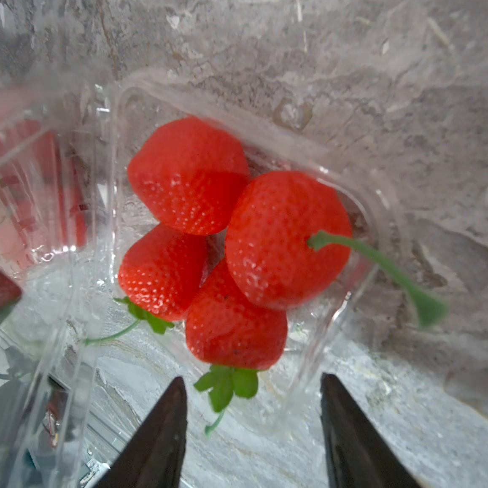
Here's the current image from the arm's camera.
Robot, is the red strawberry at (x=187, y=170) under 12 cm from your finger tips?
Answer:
yes
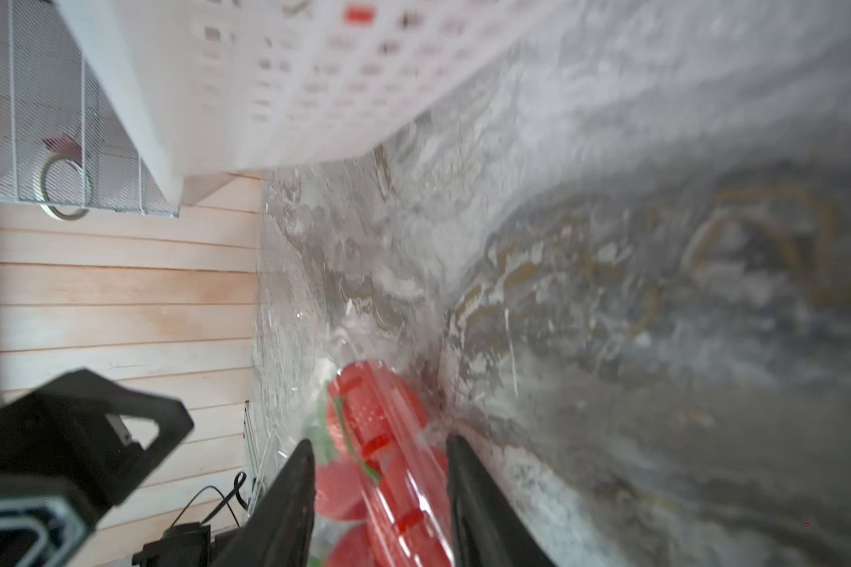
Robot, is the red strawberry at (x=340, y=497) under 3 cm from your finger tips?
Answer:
no
